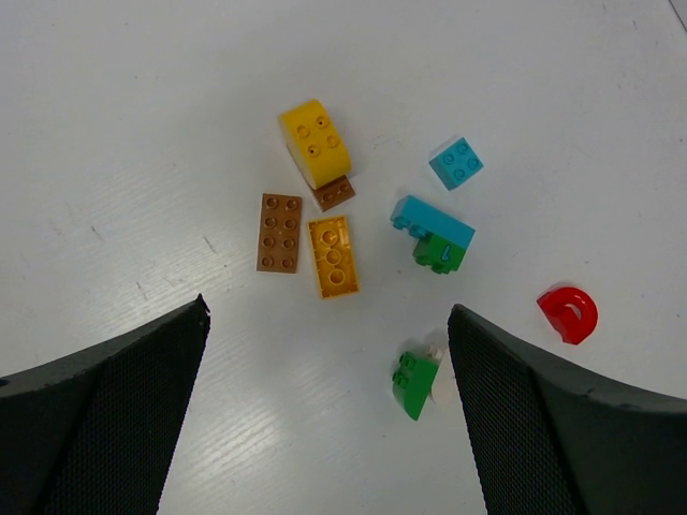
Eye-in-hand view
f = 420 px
After mirroring the image top-to-bottom, is the small teal brick at (x=456, y=163) on the right or left side?
Answer:
right
If the arm carries something sideways from the yellow brick at (x=318, y=150) to the small teal brick at (x=456, y=163), which direction does it move across the picture, right or left?
Answer:
right
